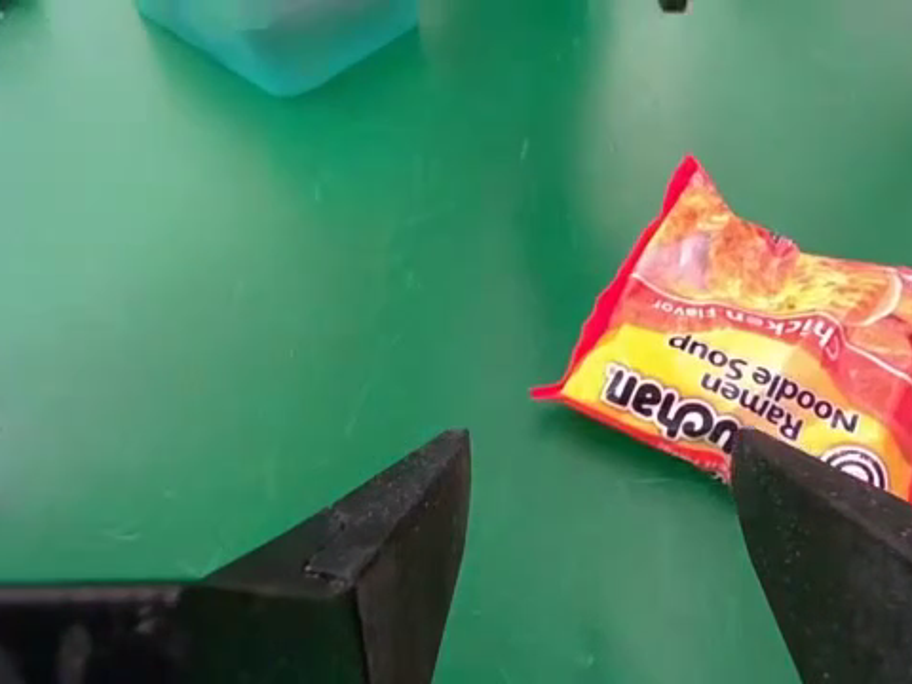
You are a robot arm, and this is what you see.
For someone facing the lens head-on, which arm, right or left, could reach the teal bin at (285, 40) without crossing their body? -> right
Would a small pan to the right move the orange-red Maruchan packet at (751, 333) closer to the edge of the picture? -> no
To tow the teal bin at (285, 40) further from the centre of the photo, which side of it should the rope be tied to, right or left? -> left
If you stood in front of the camera looking at it, would the orange-red Maruchan packet at (751, 333) be on your left? -> yes
